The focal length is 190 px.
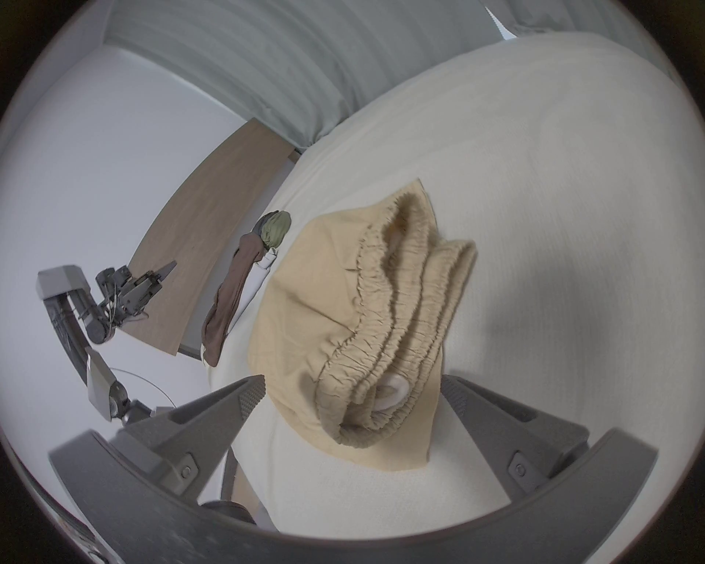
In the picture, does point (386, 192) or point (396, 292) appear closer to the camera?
point (396, 292)

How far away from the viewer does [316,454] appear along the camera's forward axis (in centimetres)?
13.1

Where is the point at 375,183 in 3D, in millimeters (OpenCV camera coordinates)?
(37, -150, 270)

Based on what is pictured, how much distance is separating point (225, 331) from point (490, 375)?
22.34 inches

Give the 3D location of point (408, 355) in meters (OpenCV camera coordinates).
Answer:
(0.035, 0.045, 0.110)

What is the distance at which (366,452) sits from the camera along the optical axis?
10.5 centimetres

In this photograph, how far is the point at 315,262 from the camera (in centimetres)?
21.9

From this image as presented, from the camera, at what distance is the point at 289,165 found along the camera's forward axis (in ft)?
3.92

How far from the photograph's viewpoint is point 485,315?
0.336ft

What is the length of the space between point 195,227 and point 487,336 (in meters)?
1.16

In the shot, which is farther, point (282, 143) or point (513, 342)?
point (282, 143)

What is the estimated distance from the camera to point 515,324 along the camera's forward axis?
8.7 cm

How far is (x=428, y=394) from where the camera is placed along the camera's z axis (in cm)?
10.3

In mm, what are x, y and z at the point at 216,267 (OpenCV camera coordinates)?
(-699, -75, 850)

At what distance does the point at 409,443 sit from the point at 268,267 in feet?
1.46

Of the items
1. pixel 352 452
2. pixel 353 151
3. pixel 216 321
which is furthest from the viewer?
pixel 216 321

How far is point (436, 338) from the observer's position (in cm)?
11.4

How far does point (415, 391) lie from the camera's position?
10.6cm

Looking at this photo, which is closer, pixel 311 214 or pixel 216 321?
pixel 311 214

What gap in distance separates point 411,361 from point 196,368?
1115mm

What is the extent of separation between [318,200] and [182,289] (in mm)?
821

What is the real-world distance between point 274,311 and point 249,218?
103.1 cm

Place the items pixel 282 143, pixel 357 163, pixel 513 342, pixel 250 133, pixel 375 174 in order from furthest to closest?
pixel 282 143 > pixel 250 133 > pixel 357 163 > pixel 375 174 > pixel 513 342
